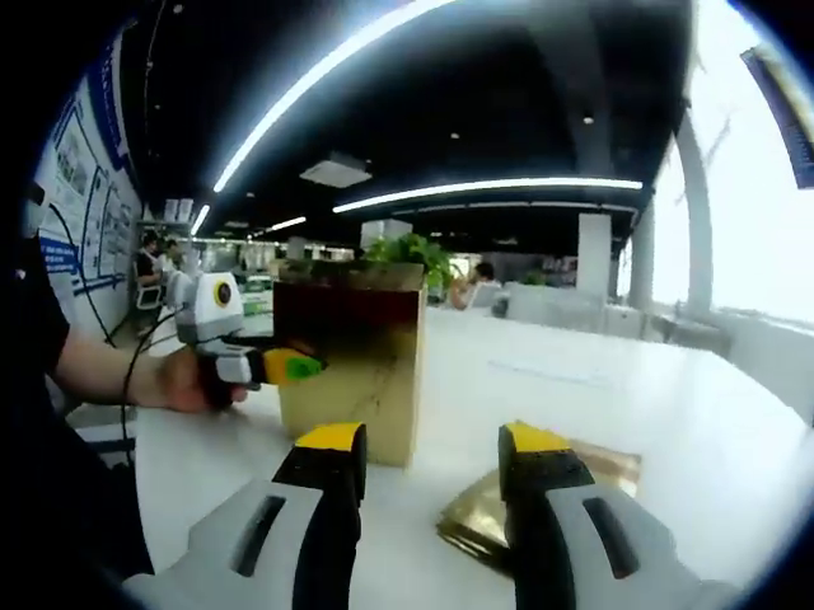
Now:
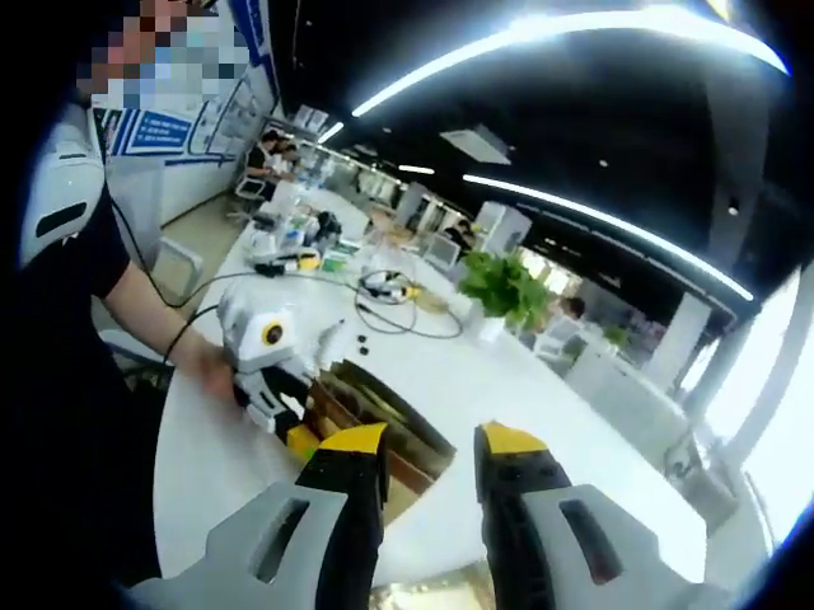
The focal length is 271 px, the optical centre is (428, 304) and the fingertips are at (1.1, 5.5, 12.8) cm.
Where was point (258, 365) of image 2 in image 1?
[216, 332]
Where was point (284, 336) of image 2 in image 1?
[232, 297]
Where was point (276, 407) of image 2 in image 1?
[244, 349]
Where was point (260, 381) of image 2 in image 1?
[222, 344]
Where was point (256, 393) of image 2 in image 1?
[221, 350]
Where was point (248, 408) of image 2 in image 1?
[217, 362]
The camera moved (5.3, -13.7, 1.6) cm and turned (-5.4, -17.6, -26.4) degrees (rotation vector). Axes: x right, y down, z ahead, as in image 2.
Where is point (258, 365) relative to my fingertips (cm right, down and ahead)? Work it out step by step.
Same point in image 1: (216, 332)
Lens distortion: too large to triangulate
Depth ≈ 23.6 cm
Right of the camera ≈ -17.7 cm
Down from the camera ≈ 6.3 cm
Offset = (right, down, depth) - fingertips = (-17.7, 6.3, 23.6) - (1.1, 5.5, 12.8) = (-18.8, 0.8, 10.8) cm
Between the fingers? no
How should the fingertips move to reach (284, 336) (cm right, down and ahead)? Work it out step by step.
Same point in image 1: (232, 297)
Lens distortion: too large to triangulate
Depth ≈ 25.5 cm
Right of the camera ≈ -15.2 cm
Down from the camera ≈ 3.3 cm
Offset = (right, down, depth) - fingertips = (-15.2, 3.3, 25.5) - (1.1, 5.5, 12.8) = (-16.3, -2.2, 12.7) cm
Between the fingers? no
